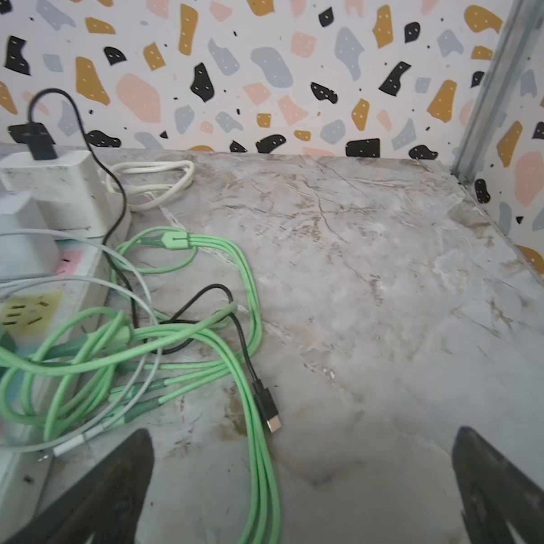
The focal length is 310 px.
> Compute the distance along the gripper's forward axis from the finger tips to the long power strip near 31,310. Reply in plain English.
9.8cm along the approach axis.
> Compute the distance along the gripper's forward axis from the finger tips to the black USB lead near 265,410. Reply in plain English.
6.4cm along the approach axis.
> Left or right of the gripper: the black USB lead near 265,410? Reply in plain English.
left
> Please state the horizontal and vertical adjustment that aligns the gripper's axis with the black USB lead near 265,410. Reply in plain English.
You'd move 2.4cm left and 6.2cm down.
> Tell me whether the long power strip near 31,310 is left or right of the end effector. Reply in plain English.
Hmm, left.
